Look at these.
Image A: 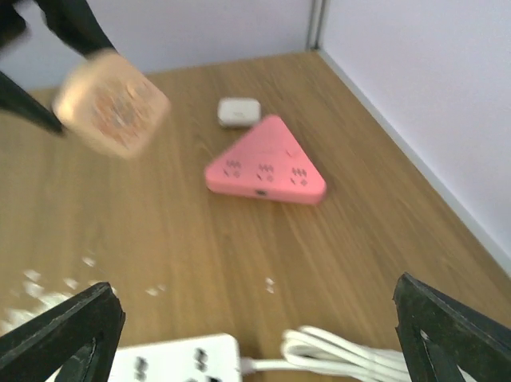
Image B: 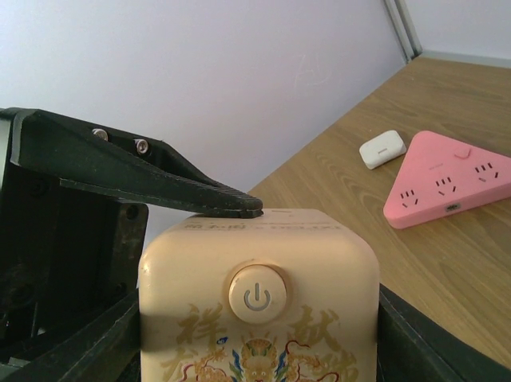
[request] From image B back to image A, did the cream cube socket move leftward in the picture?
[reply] Yes
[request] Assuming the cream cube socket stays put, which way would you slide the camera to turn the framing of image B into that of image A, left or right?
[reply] Right
